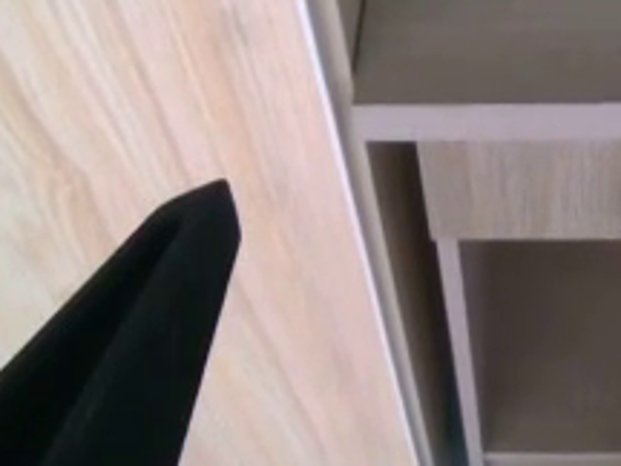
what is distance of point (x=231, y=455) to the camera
Roughly 0.94 m
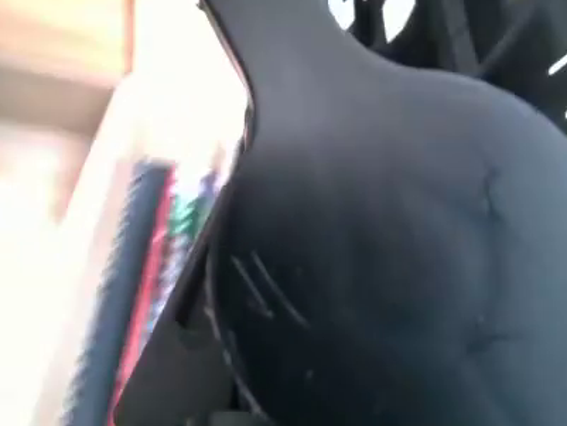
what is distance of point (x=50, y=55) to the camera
Roughly 0.72 m
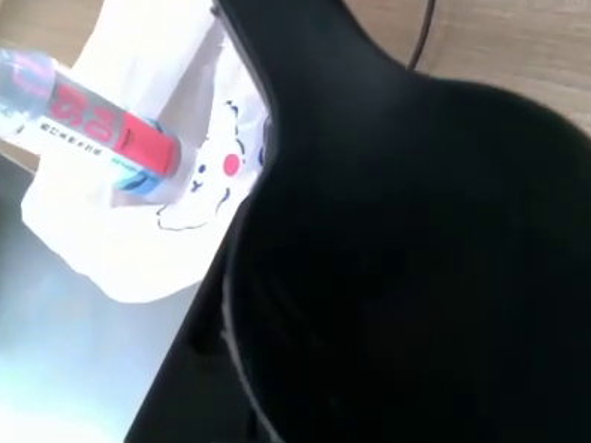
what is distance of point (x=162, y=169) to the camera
Roughly 0.36 m
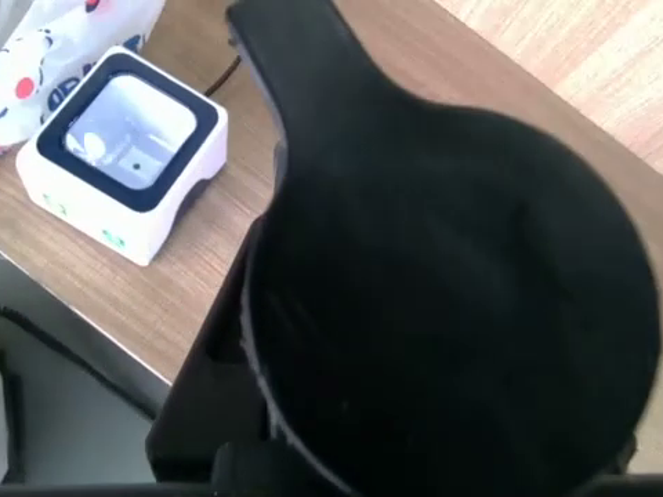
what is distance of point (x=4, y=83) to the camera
Roughly 0.27 m
